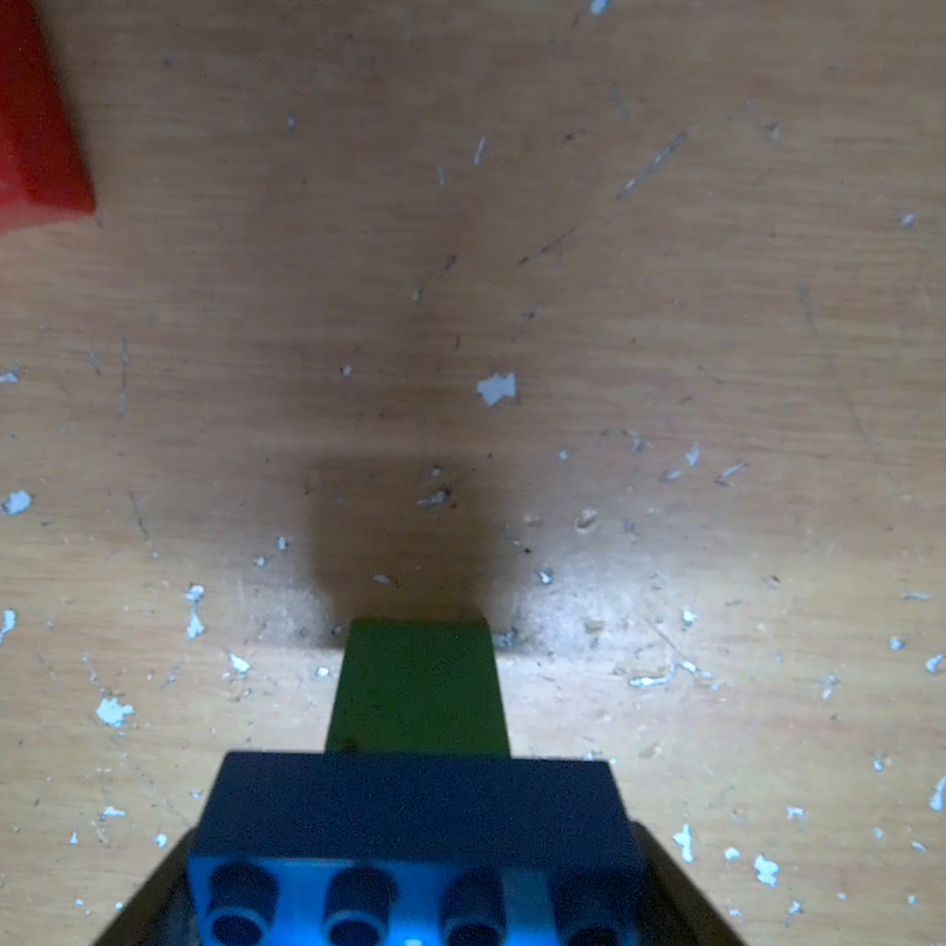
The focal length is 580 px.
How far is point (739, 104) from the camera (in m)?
0.090
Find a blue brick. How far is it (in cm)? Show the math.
Location: (401, 884)
Opposite edges: (192, 887), (637, 896)
Apparent span = sqrt((637 - 192)**2 + (896 - 887)**2) = 445 px
Actual span ~ 6.1 cm
Depth = focal length * actual span / apparent span = 580 * 6.1 / 445 = 8.0 cm
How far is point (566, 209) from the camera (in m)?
0.096
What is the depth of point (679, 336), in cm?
10.3
